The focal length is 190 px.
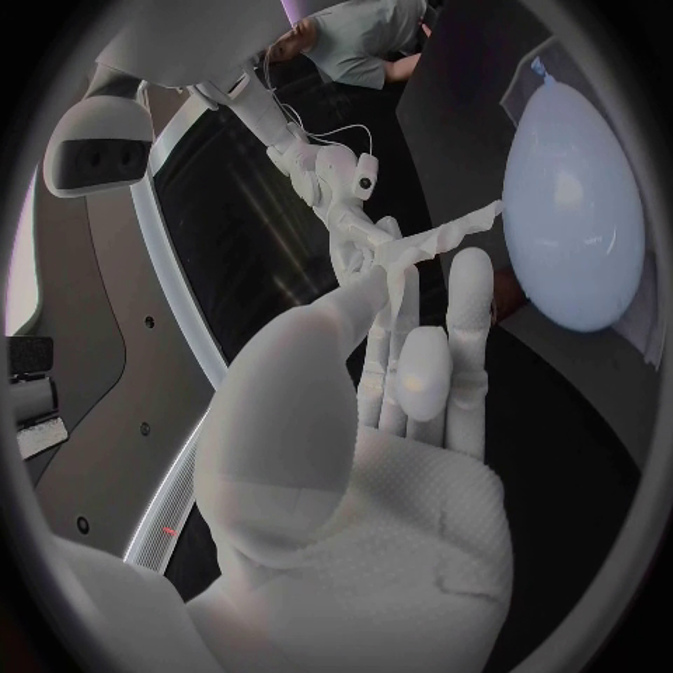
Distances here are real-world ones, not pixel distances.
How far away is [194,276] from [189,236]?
0.238 meters

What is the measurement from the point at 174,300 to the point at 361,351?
4.128ft

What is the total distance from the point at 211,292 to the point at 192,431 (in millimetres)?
776

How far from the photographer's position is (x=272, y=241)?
1.039 m

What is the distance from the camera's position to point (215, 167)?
0.862 metres

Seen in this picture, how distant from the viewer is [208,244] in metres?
1.047

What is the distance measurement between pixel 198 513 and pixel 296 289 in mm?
1282

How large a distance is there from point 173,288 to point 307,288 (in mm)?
947

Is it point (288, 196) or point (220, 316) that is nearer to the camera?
point (288, 196)

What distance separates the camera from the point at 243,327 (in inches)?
49.72

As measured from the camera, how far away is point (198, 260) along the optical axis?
42.69 inches

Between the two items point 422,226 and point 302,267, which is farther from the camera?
point 302,267

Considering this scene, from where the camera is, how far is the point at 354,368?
40.79 inches

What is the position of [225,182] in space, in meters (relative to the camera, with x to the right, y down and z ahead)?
(-0.693, -0.754, 0.902)

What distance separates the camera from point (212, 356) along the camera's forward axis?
1250mm

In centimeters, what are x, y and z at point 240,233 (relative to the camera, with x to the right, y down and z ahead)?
(-60.3, -51.0, 102.0)

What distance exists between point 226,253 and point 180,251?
17.19 inches

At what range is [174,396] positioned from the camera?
0.912m

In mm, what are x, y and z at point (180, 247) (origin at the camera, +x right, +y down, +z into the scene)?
(-1151, -521, 1048)

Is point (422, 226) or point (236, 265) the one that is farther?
point (236, 265)

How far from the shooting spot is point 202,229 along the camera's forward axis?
1.007 metres
